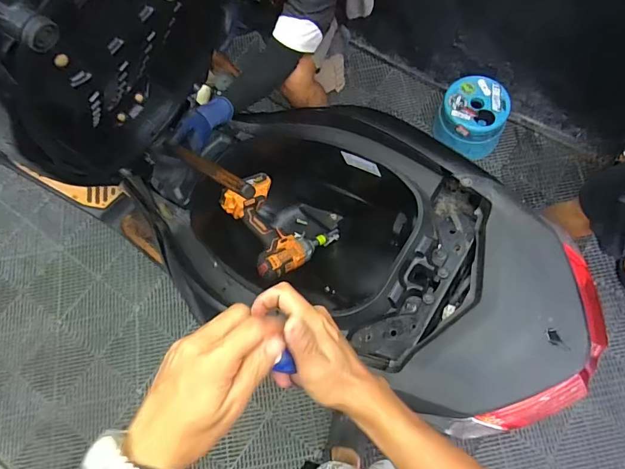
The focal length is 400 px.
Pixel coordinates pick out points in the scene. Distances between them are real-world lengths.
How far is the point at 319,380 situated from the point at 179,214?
2.121 ft

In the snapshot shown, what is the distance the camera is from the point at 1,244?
163.6cm

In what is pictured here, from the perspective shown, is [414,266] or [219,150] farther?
[219,150]

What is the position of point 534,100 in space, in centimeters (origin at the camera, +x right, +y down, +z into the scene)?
(83.6, -50.2, 143.6)

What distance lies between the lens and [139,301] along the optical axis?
1482 millimetres

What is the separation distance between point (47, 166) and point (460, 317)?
549mm

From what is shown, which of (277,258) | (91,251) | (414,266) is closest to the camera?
(414,266)

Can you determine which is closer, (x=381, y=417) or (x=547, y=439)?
(x=381, y=417)

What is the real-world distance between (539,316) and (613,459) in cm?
103.1

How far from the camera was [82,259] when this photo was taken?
1.570 metres

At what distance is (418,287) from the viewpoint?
607mm

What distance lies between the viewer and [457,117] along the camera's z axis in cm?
133.9

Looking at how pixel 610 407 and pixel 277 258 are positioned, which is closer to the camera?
pixel 277 258

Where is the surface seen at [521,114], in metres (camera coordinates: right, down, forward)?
(0.812, -0.465, 1.488)

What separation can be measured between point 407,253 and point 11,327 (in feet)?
4.996

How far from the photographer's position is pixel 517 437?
46.52 inches

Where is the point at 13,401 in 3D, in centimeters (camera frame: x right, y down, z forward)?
(-97.6, 54.9, 143.9)

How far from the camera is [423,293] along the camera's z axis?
24.14 inches

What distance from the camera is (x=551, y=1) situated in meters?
1.246

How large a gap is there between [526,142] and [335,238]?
1.014 meters

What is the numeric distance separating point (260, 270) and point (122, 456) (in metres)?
0.567

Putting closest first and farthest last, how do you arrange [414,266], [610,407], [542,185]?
[414,266], [610,407], [542,185]

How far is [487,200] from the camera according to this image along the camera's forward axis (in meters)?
0.595
